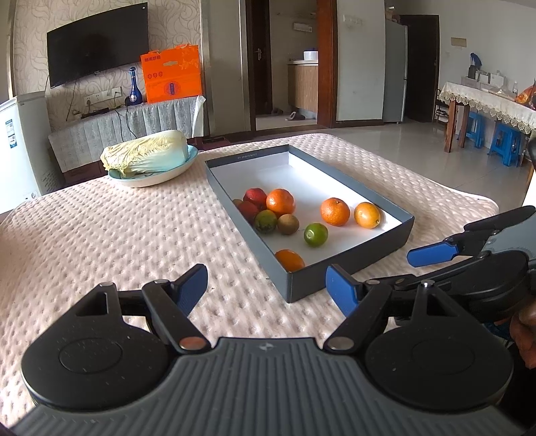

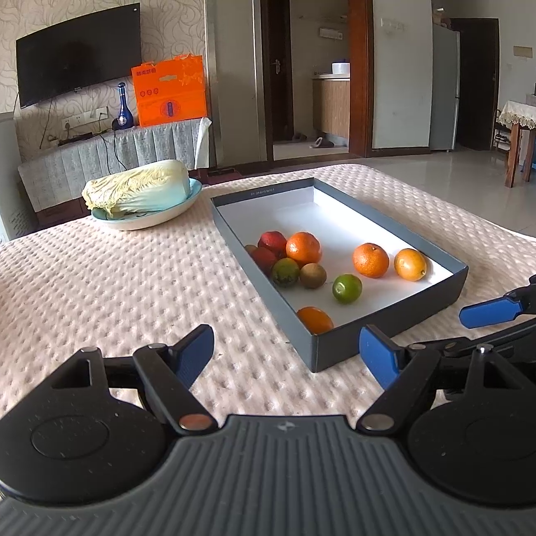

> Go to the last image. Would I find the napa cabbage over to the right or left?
left
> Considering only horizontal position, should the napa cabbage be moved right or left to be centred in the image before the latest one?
right
